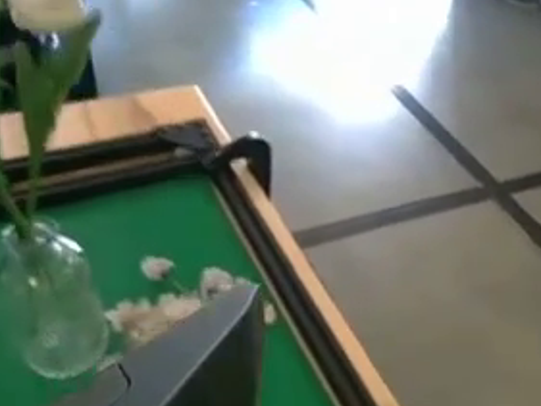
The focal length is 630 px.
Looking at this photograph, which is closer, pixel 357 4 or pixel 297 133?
pixel 297 133

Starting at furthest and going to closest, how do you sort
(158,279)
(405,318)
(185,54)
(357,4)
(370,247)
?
(357,4), (185,54), (370,247), (405,318), (158,279)

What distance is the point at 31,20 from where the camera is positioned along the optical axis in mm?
318

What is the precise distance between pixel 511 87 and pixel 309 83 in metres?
0.859

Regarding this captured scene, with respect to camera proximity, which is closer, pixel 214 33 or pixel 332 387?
pixel 332 387

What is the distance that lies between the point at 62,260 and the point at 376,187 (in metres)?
1.639

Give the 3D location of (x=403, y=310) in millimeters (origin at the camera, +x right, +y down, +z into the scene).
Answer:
(353, 285, 1620)

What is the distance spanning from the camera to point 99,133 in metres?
0.747

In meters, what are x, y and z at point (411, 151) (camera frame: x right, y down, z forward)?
(0.500, -0.184, 2.173)

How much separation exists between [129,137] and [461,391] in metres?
1.059

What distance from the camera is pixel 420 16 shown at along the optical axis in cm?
304.3

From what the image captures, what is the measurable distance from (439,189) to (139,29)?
1541 millimetres

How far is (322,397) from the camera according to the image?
0.492 meters

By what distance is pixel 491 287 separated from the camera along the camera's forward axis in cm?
168.0

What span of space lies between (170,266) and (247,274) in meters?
0.069

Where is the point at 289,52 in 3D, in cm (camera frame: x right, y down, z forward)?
(9.2, -64.5, 271.6)

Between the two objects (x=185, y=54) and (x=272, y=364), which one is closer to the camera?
(x=272, y=364)

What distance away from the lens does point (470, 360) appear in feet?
4.900

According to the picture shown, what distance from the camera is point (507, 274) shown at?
171.9 centimetres

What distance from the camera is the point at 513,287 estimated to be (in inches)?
66.10

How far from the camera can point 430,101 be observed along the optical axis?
244.2 centimetres

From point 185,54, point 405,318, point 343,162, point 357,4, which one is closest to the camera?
point 405,318

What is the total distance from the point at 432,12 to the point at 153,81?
1478 mm
